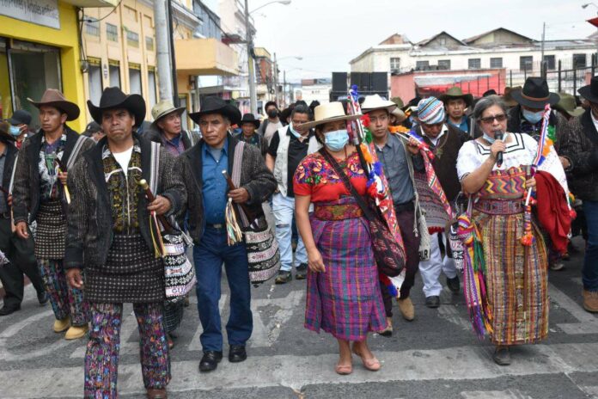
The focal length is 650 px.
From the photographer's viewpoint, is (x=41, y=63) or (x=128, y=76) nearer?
(x=41, y=63)

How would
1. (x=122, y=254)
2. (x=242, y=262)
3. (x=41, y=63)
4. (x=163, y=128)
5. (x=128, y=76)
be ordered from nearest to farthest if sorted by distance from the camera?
(x=122, y=254)
(x=242, y=262)
(x=163, y=128)
(x=41, y=63)
(x=128, y=76)

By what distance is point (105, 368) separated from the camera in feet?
12.9

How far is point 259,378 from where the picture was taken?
4.59m

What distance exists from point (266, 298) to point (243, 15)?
59.0m

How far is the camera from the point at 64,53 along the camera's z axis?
1381 centimetres

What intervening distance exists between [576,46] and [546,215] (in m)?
69.4

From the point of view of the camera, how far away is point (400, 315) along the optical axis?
590 cm

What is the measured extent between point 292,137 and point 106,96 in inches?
142

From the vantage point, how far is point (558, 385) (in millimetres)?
4262

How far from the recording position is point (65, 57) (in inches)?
544

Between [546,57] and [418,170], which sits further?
[546,57]

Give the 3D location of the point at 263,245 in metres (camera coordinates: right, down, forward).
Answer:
(-0.27, 0.34, 4.84)

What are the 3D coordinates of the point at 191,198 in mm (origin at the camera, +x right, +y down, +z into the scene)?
(-783, -9, 4699)

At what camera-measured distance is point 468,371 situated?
4543 millimetres

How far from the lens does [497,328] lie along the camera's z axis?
4629 millimetres

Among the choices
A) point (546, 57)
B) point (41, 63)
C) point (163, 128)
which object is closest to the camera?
point (163, 128)

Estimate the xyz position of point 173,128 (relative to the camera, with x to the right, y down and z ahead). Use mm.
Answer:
(-1235, -696, 6355)

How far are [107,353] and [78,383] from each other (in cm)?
91

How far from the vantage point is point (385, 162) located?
5.30 m

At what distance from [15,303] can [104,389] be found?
3.24m

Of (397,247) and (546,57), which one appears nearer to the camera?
(397,247)

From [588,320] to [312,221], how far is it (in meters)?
2.77
